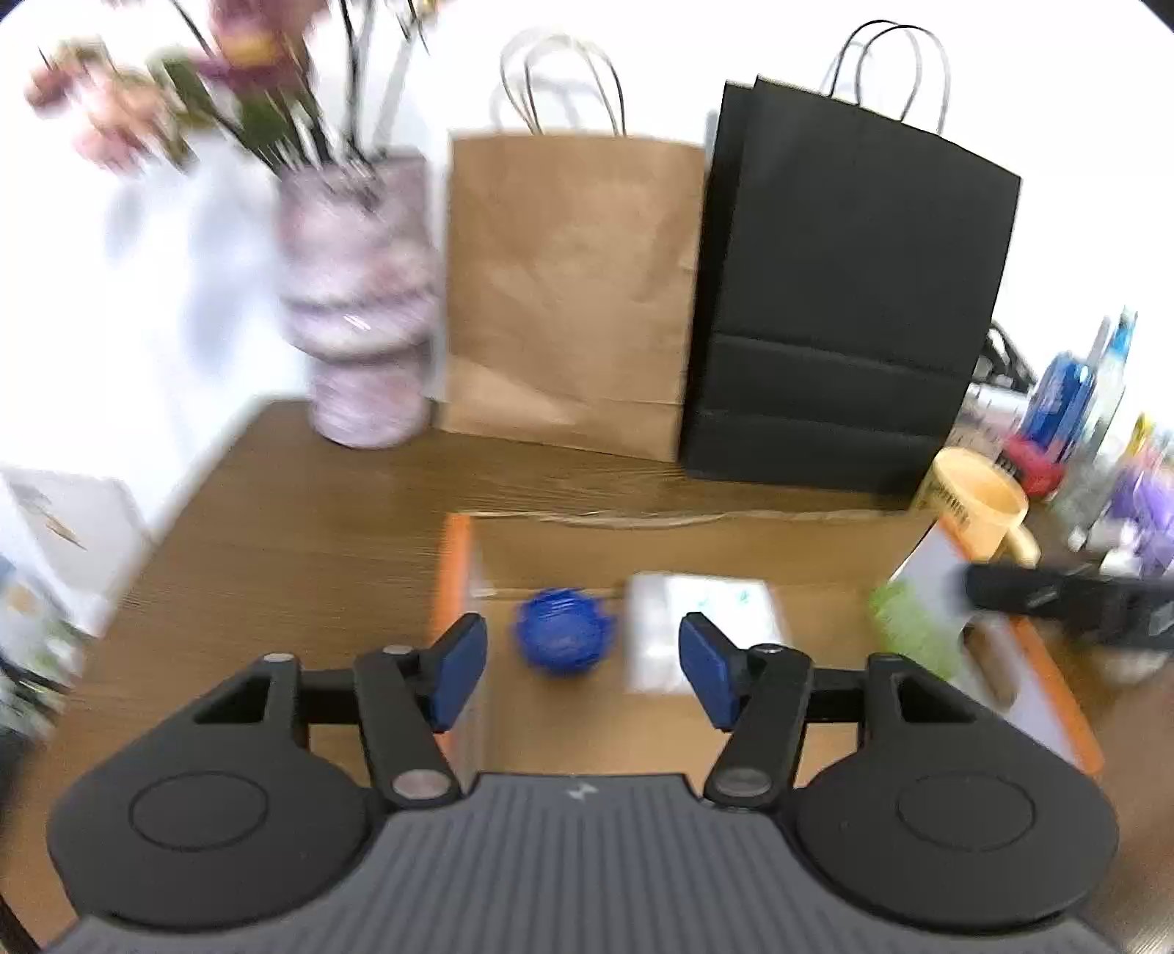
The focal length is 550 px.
> If an object sitting exactly at the photo's centre swapped places with the black paper bag at (853, 253), which way would that object move, left or right?
right
> Which would need the larger protective sleeve, the blue lid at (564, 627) or the brown paper bag at (572, 236)?
the brown paper bag
